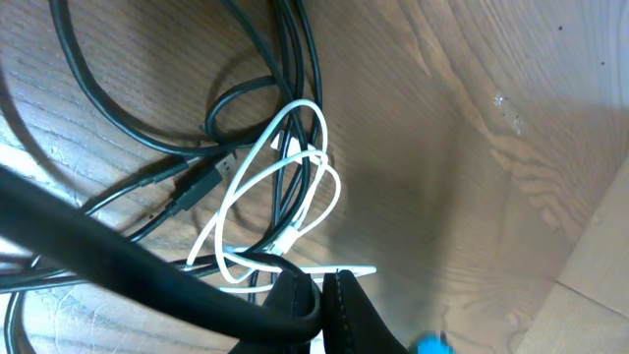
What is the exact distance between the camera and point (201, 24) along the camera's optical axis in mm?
160

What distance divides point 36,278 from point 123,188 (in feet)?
0.18

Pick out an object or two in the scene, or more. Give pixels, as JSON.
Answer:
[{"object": "black cords", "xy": [201, 185]}]

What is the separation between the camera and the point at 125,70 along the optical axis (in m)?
0.15

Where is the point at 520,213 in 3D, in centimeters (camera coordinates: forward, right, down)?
(44.8, 28.8, 5.1)

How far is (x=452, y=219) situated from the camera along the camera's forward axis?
1.152ft

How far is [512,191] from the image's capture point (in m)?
0.41

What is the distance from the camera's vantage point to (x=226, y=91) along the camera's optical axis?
0.580 feet

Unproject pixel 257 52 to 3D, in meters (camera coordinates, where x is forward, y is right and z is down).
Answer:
(0.179, -0.033, -0.070)

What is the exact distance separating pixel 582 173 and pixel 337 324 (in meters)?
0.65

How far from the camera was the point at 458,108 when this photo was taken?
0.964ft

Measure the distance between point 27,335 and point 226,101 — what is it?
0.16 meters

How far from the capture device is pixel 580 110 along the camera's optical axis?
45.2cm

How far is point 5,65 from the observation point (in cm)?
12.7

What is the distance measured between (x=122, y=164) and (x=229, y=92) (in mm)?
66

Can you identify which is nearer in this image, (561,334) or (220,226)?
(220,226)

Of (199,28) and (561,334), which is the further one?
(561,334)

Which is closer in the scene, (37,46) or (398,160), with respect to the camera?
(37,46)
